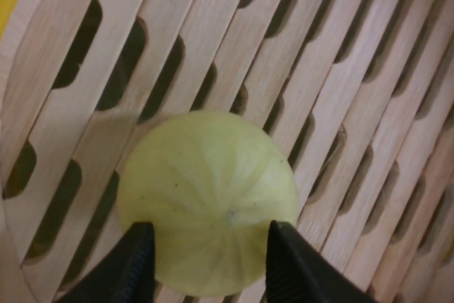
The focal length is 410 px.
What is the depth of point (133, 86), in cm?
13.0
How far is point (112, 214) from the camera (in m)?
0.133
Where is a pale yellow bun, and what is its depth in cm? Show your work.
Location: (207, 189)
Edge pixels: (159, 125), (260, 278)
Size in the image = √((260 - 159)² + (278 - 125)²) = 183 px
Real size ≈ 5.5 cm
Distance = focal length × real size / size in the image = 410 × 5.5 / 183 = 12.3 cm
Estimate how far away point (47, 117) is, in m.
0.123
